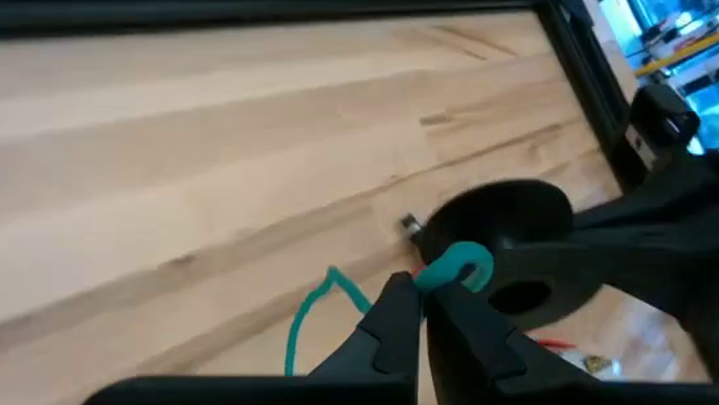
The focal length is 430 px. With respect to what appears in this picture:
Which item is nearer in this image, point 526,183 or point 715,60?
point 526,183

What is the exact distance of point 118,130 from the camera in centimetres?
25.1

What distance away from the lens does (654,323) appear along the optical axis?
465 millimetres

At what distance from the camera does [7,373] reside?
196mm

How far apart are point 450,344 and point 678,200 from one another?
16.9 centimetres

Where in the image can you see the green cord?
[456, 268]

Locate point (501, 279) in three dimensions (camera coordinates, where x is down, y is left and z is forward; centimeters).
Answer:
(3.2, -5.9, 17.4)

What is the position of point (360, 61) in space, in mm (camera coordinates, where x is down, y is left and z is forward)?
(-117, -1, 360)

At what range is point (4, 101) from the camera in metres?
0.228

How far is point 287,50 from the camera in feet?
1.072

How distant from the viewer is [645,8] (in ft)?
9.151

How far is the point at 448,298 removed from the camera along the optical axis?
82 millimetres

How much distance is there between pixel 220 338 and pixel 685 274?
23.5cm

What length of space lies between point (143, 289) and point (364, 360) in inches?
8.27

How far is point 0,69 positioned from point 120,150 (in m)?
0.068

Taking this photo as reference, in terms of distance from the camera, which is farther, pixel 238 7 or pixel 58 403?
pixel 238 7

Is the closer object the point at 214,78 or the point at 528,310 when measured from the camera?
the point at 528,310

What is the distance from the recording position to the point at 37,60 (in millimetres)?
242
